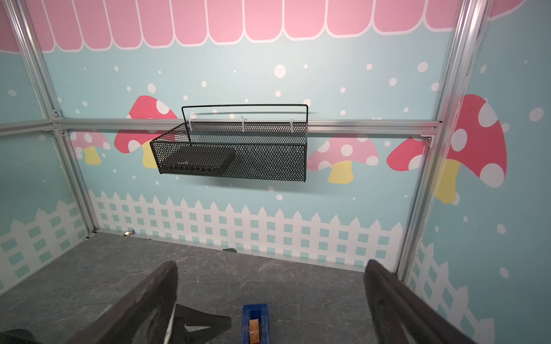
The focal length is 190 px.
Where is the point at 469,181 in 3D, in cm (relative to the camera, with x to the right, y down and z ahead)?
(40.8, 2.9, 39.6)

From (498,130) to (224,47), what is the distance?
621 millimetres

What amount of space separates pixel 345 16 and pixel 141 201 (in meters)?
0.880

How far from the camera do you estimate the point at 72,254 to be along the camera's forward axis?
2.221 feet

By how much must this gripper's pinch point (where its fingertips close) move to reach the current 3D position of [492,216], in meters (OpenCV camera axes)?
(0.393, 0.033, 0.246)

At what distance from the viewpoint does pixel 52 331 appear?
45.9 cm

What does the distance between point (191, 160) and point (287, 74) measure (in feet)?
1.089

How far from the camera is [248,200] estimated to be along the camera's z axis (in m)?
0.667

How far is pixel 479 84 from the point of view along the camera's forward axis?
0.386 meters

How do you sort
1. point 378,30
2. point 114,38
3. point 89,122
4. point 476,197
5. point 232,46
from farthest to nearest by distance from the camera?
point 89,122
point 114,38
point 232,46
point 378,30
point 476,197

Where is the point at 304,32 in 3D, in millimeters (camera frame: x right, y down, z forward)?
(84, -318, 490)

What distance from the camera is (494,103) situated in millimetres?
351

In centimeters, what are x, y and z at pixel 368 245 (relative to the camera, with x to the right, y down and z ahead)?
(31.7, 24.1, 62.6)

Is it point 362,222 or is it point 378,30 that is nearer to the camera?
point 378,30

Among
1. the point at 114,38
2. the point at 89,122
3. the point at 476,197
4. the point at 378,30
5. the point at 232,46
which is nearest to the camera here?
the point at 476,197

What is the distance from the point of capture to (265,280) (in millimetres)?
585

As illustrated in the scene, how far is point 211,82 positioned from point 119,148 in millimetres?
434

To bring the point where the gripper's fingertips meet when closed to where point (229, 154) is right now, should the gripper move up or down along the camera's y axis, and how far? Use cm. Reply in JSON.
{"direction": "up", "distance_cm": 7.8}

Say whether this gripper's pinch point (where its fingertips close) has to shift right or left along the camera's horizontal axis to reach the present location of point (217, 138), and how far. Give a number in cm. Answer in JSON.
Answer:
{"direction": "left", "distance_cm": 15.7}

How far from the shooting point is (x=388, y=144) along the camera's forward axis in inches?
20.71

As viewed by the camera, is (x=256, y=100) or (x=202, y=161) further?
(x=256, y=100)

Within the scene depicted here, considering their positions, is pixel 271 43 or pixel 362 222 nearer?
pixel 271 43

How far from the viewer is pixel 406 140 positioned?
51.4 centimetres

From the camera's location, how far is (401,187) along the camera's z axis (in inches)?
21.74

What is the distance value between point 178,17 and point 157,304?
668 mm

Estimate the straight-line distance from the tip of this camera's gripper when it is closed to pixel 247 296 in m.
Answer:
0.532

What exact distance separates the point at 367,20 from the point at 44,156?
3.581ft
